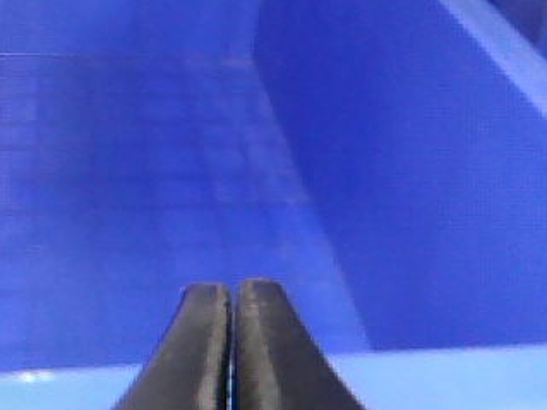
1. How much distance separates the camera from point (x=479, y=189)? Give it in cm.
29.7
2. How much distance separates the camera from point (x=516, y=146)? Give it in cm.
27.4
3. How much distance separates the camera from point (x=350, y=42)? Give it in cm.
42.1
4. How much distance separates the camera from point (x=83, y=78)? Give it in cm.
57.2
5. How much distance separates the camera from point (x=232, y=91)? Give it in cm.
57.8
